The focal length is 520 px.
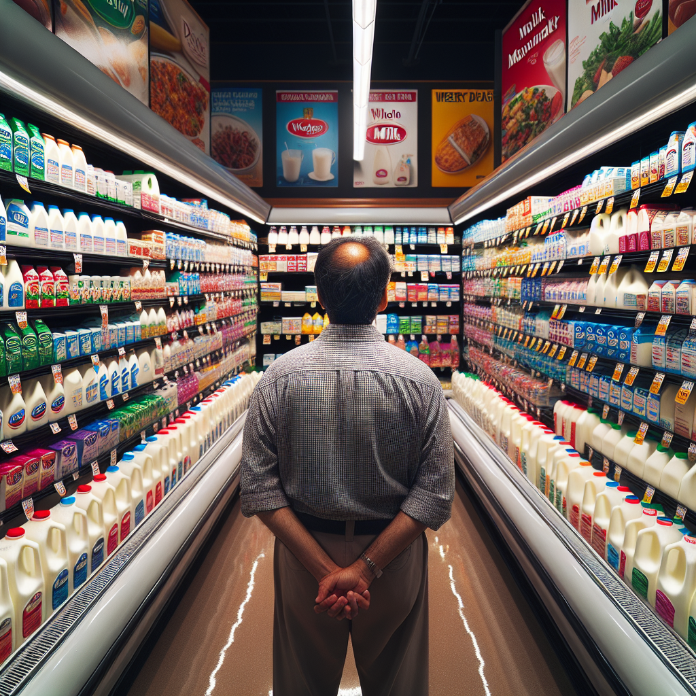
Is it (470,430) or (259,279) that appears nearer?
(470,430)

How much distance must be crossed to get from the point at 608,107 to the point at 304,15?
6338 millimetres

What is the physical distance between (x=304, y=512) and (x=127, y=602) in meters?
1.14

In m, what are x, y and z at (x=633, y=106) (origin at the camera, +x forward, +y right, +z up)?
(2.13, 1.18, 1.00)

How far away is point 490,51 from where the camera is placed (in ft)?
23.2

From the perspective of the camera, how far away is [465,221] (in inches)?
238

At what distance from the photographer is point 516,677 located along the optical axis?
2418 mm

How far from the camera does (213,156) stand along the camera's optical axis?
23.5 feet

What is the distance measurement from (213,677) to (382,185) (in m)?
6.10

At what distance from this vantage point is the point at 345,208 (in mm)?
6109

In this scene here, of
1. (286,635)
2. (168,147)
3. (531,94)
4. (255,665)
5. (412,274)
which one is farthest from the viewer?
(412,274)

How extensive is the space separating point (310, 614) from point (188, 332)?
3034 millimetres

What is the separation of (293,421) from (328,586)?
1.53 ft

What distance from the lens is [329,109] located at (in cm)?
704

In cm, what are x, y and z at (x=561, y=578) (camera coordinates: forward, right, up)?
(229, 95, -102)

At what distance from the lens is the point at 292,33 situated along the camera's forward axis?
25.6 ft

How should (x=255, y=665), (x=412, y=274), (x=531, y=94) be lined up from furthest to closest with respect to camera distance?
(x=412, y=274)
(x=531, y=94)
(x=255, y=665)

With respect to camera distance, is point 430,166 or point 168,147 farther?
point 430,166

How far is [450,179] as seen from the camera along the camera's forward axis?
7059mm

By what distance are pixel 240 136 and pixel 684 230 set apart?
6175 mm

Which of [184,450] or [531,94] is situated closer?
[184,450]

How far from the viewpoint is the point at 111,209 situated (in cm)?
284

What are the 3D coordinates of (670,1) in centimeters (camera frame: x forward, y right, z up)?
(265, 166, 178)
